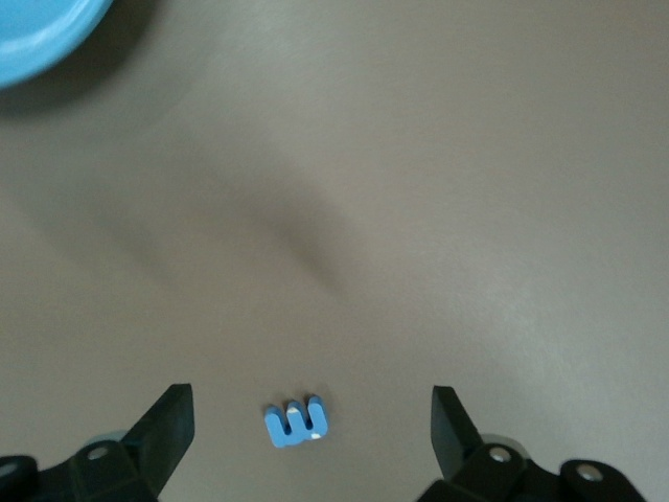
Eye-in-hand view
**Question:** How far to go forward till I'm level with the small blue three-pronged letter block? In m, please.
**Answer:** 0.079

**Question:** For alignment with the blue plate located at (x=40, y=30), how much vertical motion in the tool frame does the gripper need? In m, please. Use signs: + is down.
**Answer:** -0.174

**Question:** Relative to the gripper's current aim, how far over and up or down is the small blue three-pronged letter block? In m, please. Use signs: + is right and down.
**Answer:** (-0.011, 0.051)

